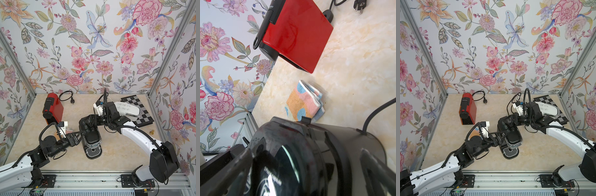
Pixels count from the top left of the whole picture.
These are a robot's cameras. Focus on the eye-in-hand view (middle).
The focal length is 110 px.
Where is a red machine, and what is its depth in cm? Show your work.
Location: (298, 37)
Edge pixels: (264, 17), (325, 45)
Size in pixels = sqrt((325 - 264)**2 + (45 - 17)**2) = 67 px
Physical size ~ 21.4 cm
Distance from the camera = focal length * physical size / size in pixels = 110 * 21.4 / 67 = 35.1 cm
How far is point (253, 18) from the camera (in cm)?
56.0
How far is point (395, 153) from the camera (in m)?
0.211
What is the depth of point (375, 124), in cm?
24.4
